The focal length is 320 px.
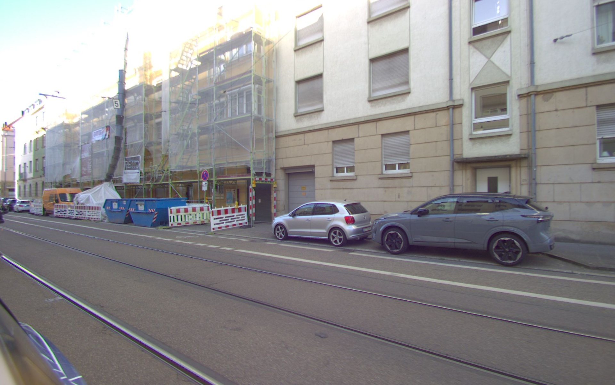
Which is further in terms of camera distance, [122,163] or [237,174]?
[122,163]

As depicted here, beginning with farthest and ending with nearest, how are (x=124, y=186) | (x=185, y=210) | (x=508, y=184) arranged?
(x=124, y=186) → (x=185, y=210) → (x=508, y=184)

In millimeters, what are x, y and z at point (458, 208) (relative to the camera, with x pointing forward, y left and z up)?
(7858, -3837, -401)

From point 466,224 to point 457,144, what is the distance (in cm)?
468

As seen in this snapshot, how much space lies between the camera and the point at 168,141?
801 inches

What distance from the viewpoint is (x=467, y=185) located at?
11.2 m

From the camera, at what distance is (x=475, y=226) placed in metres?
7.55

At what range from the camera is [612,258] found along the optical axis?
282 inches

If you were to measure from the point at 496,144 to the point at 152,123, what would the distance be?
24.1 m

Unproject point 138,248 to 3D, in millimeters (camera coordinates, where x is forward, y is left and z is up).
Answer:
(9802, 5038, -1688)

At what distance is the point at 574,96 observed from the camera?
31.0ft

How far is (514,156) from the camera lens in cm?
1004

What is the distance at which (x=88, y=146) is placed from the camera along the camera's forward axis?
29.6 m

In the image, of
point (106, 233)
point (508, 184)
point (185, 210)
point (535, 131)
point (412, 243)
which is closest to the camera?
point (412, 243)

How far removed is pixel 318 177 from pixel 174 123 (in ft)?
34.9

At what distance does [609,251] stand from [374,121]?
8.39 meters

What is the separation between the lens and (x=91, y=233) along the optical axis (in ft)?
46.5

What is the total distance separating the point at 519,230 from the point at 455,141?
17.0 ft

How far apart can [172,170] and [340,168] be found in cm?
1133

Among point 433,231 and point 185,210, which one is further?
point 185,210

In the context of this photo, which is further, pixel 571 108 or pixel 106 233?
pixel 106 233

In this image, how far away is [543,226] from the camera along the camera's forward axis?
22.3 ft

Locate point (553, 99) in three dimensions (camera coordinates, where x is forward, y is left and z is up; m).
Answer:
(9.70, -7.63, 2.70)
